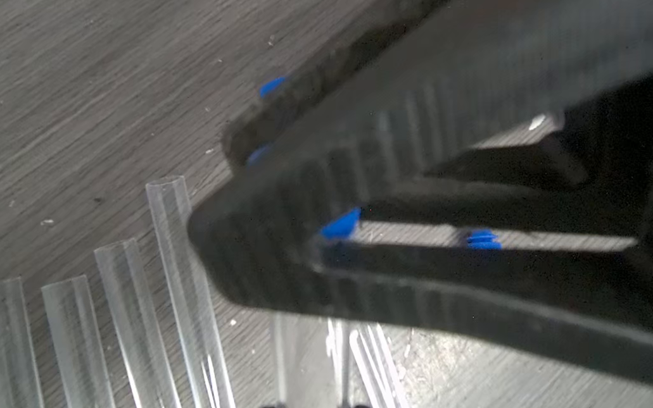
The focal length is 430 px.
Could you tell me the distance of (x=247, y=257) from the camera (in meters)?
0.062

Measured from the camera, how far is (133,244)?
0.170 meters

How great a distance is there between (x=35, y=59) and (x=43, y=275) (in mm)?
83

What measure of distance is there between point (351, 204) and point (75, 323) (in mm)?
153

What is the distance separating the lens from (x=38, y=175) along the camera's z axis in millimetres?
163

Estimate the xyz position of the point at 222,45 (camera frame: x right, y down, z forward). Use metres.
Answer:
(-0.047, -0.066, 0.185)

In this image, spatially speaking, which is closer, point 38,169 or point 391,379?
point 38,169

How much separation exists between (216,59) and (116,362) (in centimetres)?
12.5

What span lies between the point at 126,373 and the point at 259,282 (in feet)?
0.436

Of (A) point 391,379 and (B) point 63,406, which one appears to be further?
(A) point 391,379

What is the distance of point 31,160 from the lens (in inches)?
6.42

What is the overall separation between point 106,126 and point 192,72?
0.042 meters

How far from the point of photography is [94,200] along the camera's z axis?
0.167 metres

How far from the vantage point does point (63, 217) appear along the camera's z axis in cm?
16.4

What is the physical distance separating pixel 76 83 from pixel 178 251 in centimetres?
7.8

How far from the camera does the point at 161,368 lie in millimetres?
168

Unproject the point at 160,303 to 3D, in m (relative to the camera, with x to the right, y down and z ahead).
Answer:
(-0.068, 0.038, 0.170)

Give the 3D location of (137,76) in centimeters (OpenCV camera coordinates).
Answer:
(-8.1, -5.1, 17.5)

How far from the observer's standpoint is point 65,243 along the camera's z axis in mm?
164

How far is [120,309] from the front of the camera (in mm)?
166
